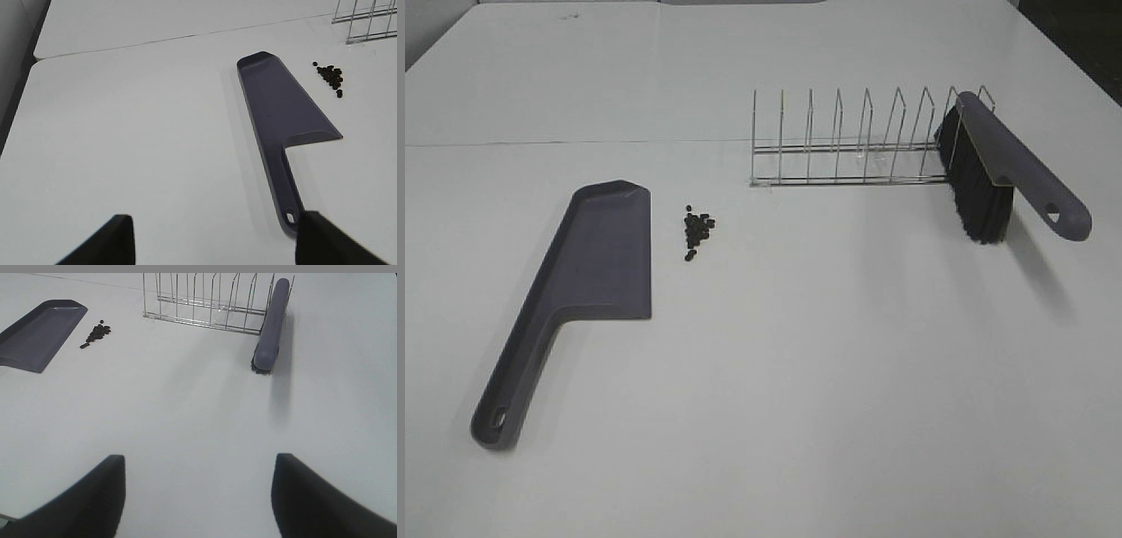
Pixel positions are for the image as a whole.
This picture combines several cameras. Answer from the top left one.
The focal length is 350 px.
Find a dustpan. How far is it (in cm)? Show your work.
Position in the image: (282, 119)
Edge pixels: (259, 149), (335, 128)
Apparent size = √((335 - 259)² + (149 - 128)²) = 79 px
Actual size ≈ 10.6 cm
Distance = focal length · actual size / apparent size = 350 · 10.6 / 79 = 47.0 cm
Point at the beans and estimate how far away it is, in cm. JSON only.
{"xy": [331, 76], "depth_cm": 53.1}
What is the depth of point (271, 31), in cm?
62.5
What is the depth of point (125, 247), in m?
0.109
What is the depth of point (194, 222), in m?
0.394
